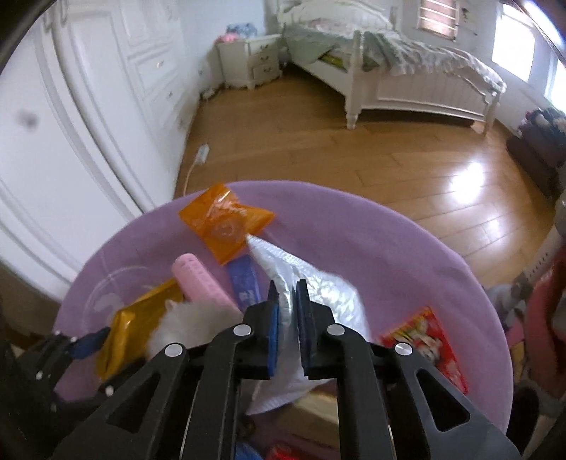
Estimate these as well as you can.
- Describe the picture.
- Black gripper fingers reach over a pale purple rounded surface with wrappers and other small items on it, with a white bed and nightstand in the background.
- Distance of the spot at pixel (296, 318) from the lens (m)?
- Roughly 0.102 m
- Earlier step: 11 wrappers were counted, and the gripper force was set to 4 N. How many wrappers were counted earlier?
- 11 wrappers
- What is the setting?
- It is a bedroom with a wooden floor.
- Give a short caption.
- Gripper over colourful wrappers
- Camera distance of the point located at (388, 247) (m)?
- Roughly 0.208 m
